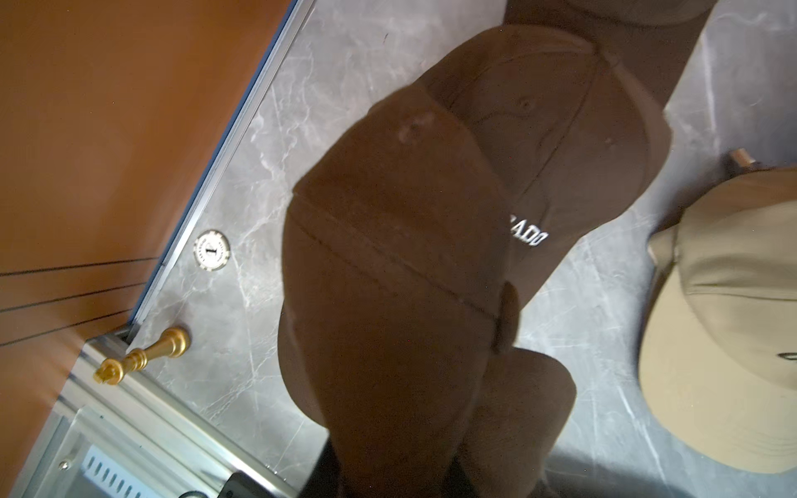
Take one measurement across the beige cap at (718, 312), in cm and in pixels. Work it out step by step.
Real size ≈ 21.8 cm
Edges: (718, 186), (718, 461)
Size in the image = 461 - 186 = 275 px
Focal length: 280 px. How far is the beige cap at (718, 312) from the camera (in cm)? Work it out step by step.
Depth = focal length * real size / size in the image = 280 * 21.8 / 275 = 22.2 cm
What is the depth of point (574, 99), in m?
0.166
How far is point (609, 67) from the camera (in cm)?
17.3
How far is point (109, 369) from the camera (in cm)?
23.5
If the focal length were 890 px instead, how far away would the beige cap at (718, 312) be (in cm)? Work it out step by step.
Depth = focal length * real size / size in the image = 890 * 21.8 / 275 = 70.6 cm
